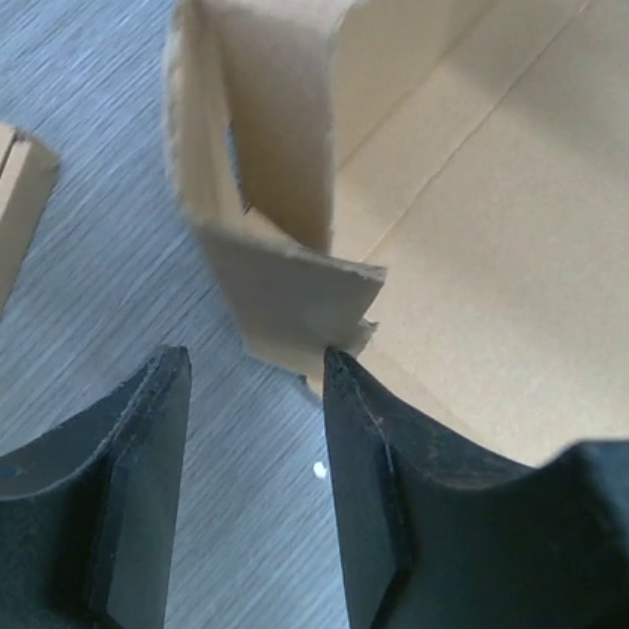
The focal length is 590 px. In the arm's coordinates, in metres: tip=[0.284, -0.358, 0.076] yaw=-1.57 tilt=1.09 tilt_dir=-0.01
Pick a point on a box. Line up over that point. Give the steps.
Box: pixel (458, 144)
Going straight down, the gripper lands at: (254, 378)
Error right in the image ≈ 0.077 m
Error up in the image ≈ 0.087 m
Image right, in the arm's axes = (cos(yaw), sin(yaw)) = (cos(-1.57), sin(-1.57)) = (0.001, -1.000)
Image up, in the arm's axes = (-sin(yaw), cos(yaw)) = (1.000, 0.001)
Move = error right × image right + error up × image up = 0.077 × (0.001, -1.000) + 0.087 × (1.000, 0.001) = (0.087, -0.077) m
New position = tip + move = (0.284, -0.358) + (0.087, -0.077) = (0.371, -0.435) m
Distance to move = √(0.087² + (-0.077)²) = 0.116 m
Lined up already (within 0.02 m)? 0.116 ≥ 0.02, so no
